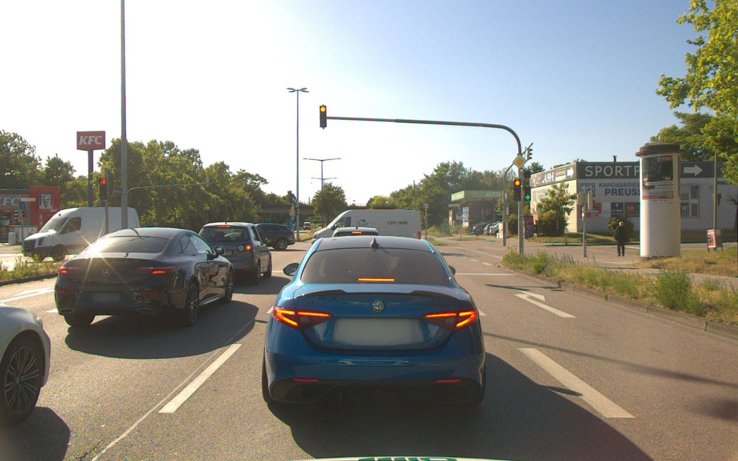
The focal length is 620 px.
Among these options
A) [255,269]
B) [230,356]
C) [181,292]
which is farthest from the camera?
[255,269]

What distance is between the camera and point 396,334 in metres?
4.57

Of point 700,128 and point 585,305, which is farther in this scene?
point 700,128

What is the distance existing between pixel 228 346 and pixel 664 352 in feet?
18.2

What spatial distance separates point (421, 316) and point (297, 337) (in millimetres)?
923

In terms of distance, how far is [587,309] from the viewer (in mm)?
12106

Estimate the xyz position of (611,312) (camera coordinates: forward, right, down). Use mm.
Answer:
(11659, 4449, 1539)

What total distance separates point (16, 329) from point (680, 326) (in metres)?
9.43

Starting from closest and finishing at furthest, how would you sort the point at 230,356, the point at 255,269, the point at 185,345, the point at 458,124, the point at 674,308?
the point at 230,356 < the point at 185,345 < the point at 674,308 < the point at 255,269 < the point at 458,124

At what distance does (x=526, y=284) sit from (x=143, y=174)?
62.3m

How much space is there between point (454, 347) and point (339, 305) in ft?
2.96

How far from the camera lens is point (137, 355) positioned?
740cm

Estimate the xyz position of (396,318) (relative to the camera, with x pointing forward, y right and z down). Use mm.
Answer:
(4587, 160, 646)

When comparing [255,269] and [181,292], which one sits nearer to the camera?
[181,292]

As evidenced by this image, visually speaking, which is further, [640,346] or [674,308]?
[674,308]

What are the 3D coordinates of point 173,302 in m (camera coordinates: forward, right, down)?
(8.87, -2.88, 1.03)

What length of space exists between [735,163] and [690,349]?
10.1 meters

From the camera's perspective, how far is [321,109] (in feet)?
79.7

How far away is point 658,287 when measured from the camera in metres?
11.6

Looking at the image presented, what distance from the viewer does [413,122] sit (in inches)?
974

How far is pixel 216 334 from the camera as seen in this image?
344 inches

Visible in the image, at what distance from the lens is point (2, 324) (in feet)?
14.8

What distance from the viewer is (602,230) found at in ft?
182
